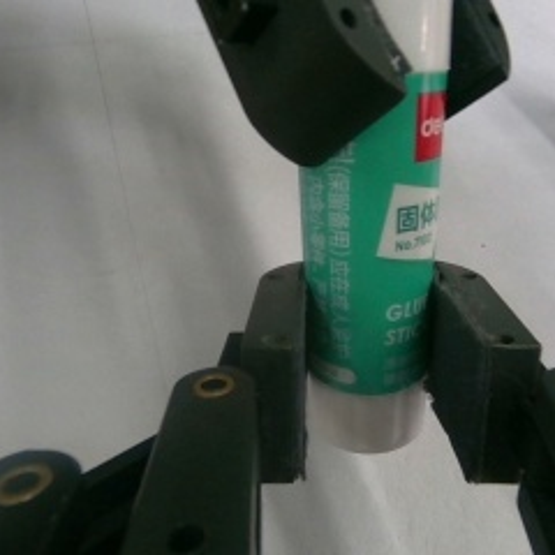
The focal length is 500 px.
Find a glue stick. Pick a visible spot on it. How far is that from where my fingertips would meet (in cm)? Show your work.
Where the fingertips would meet: pixel (362, 305), depth: about 11.2 cm
Glue stick: pixel (368, 190), depth: about 7.7 cm
Forward = object depth - fingertip depth = 7.7 - 11.2 = -3.5 cm
Right of the fingertips: about -0.2 cm
Down from the fingertips: about -2.0 cm
Total distance = sqrt(forward^2 + right^2 + down^2) = sqrt((-3.5)^2 + (-0.2)^2 + (-2.0)^2) = 4.0 cm
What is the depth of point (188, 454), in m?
0.06
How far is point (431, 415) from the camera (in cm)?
15.0
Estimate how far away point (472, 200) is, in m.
0.21
